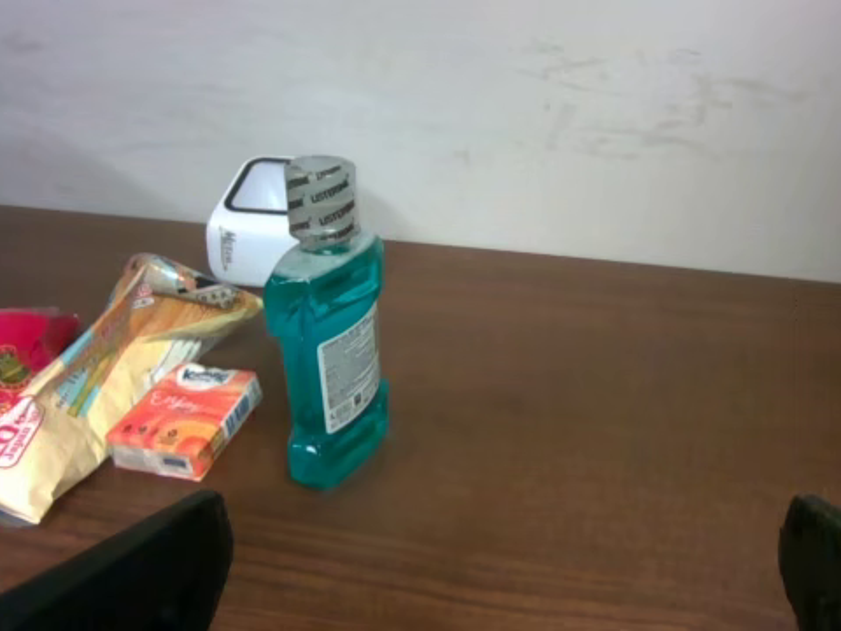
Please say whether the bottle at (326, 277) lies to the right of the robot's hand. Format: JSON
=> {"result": false}
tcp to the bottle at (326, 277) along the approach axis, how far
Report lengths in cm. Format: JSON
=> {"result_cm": 17.3}
